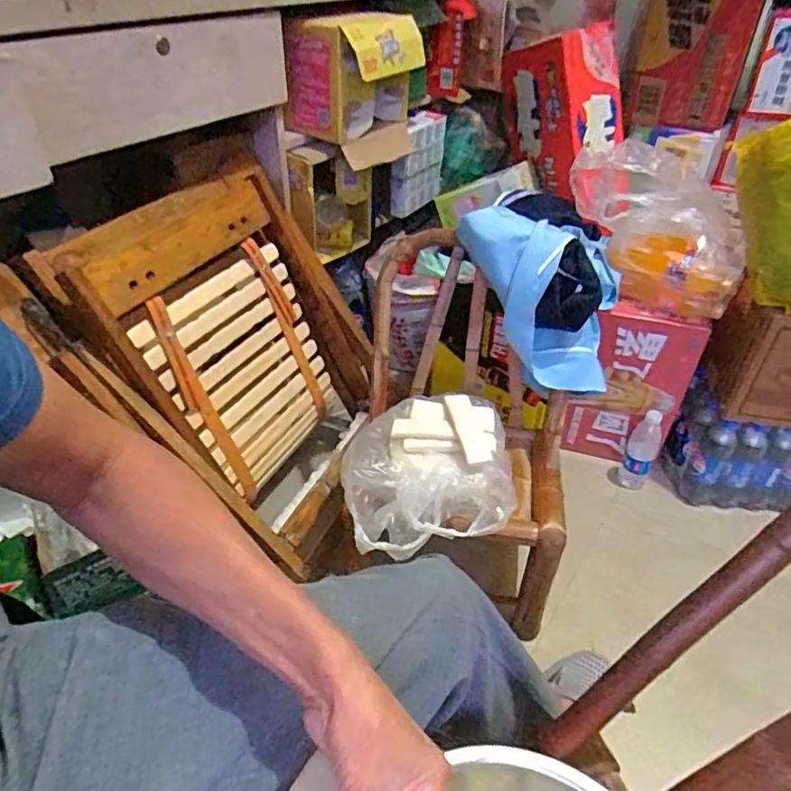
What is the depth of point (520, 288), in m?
0.928
